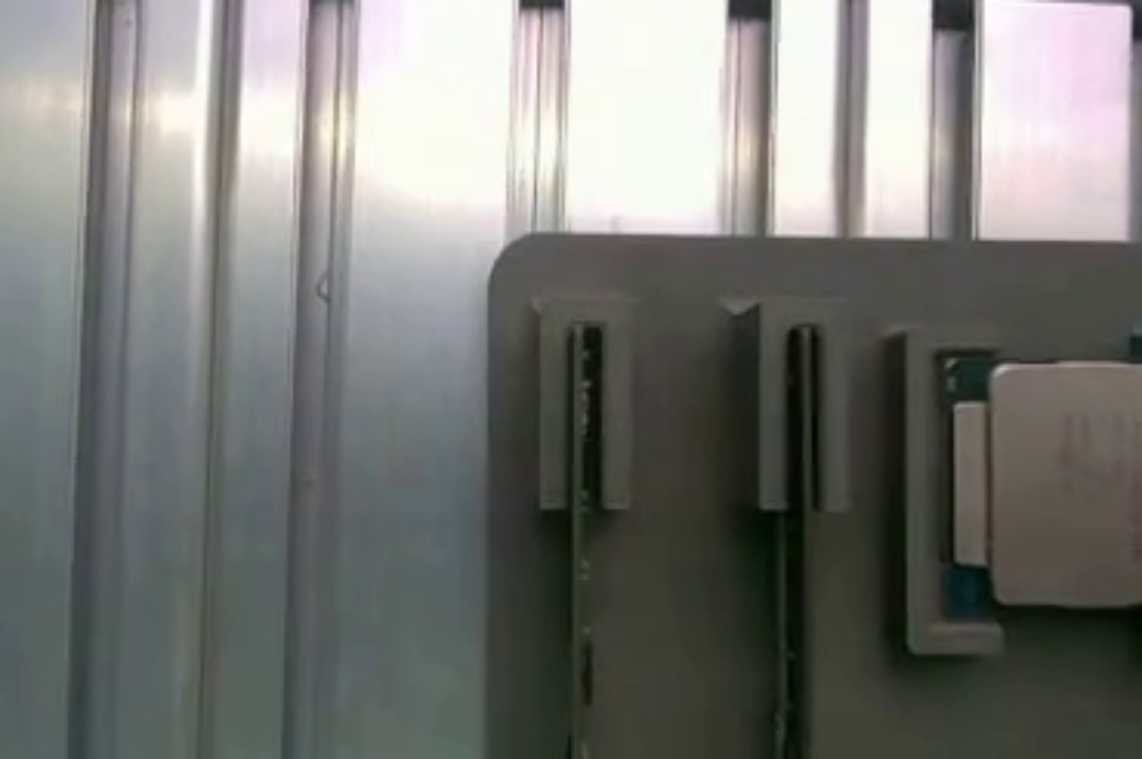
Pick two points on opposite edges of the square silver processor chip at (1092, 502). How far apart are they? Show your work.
True size ≈ 4.3 cm
Edge pixels: (1092, 362), (1092, 606)
Size in pixels = 606 - 362 = 244 px
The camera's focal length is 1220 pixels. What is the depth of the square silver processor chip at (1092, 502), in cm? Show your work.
Distance = focal length · true size / size in pixels = 1220 · 4.3 / 244 = 21.5 cm
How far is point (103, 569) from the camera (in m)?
0.225
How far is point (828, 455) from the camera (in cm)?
20.0
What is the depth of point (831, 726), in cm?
22.1
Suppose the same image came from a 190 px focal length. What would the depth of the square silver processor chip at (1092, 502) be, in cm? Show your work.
Distance = focal length · true size / size in pixels = 190 · 4.3 / 244 = 3.3 cm
